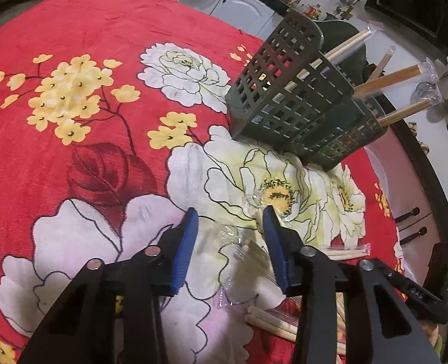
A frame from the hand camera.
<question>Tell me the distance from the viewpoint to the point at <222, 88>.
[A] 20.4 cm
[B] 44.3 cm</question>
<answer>[A] 20.4 cm</answer>
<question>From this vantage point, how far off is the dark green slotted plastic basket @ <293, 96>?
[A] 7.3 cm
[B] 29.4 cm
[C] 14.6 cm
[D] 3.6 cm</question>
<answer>[C] 14.6 cm</answer>
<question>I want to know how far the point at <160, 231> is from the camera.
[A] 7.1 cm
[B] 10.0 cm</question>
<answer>[B] 10.0 cm</answer>
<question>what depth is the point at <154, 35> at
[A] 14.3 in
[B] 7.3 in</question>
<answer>[B] 7.3 in</answer>
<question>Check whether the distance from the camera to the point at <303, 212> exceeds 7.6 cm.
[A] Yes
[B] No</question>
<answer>[A] Yes</answer>
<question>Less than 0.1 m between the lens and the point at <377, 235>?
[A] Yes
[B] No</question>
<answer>[B] No</answer>
